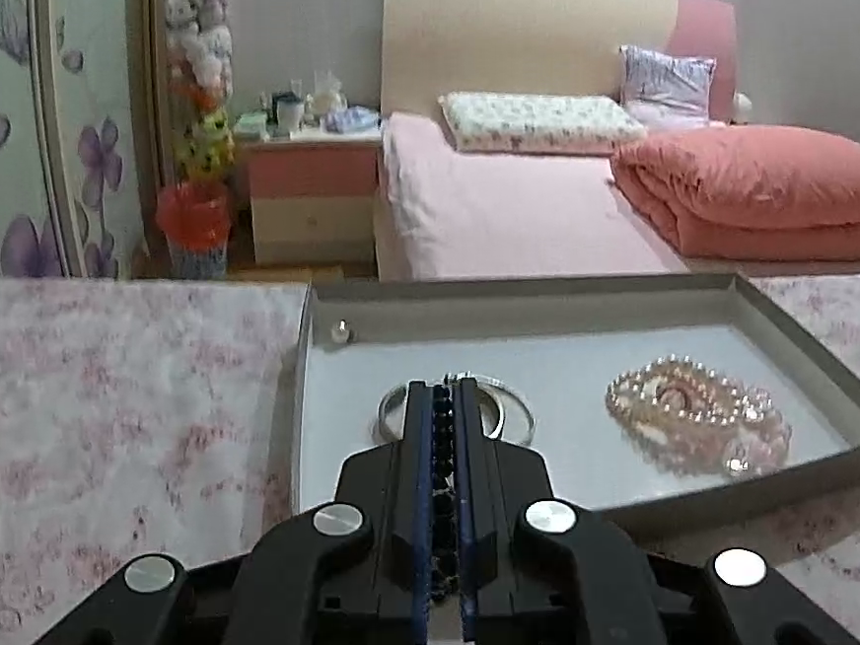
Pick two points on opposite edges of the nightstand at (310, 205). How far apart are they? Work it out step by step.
Actual size: about 47.1 cm
Endpoints: (310, 129), (310, 263)
Size in the image = 263 - 129 = 134 px
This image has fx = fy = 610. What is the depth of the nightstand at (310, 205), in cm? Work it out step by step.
Depth = focal length * actual size / size in the image = 610 * 47.1 / 134 = 214.4 cm
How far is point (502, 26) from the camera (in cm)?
216.1
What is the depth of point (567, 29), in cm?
219.3
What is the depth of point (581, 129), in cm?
190.3
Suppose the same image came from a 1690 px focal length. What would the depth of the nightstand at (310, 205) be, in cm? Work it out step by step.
Depth = focal length * actual size / size in the image = 1690 * 47.1 / 134 = 594.0 cm
